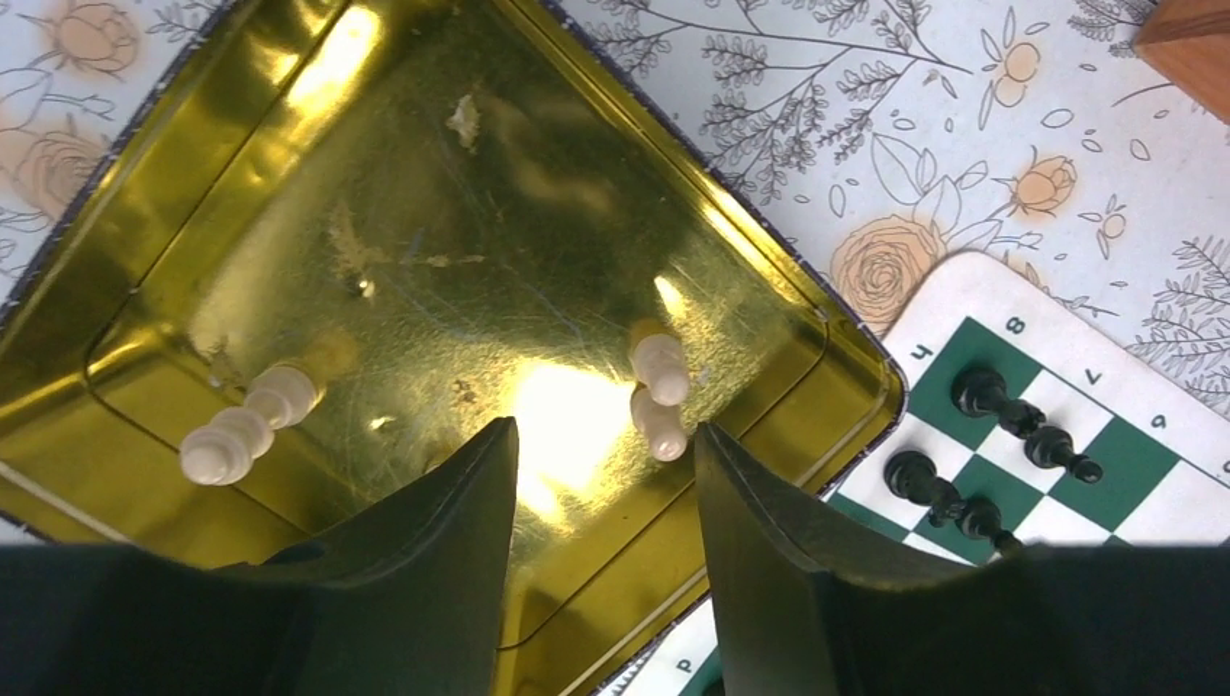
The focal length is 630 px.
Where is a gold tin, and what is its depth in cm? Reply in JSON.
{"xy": [399, 210], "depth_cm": 17.6}
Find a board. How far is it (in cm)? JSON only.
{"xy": [979, 319], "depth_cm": 20.5}
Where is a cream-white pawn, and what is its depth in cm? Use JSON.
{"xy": [654, 419], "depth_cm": 18.5}
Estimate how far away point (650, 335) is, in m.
0.19
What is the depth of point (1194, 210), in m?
0.20
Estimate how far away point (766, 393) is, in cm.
20.4
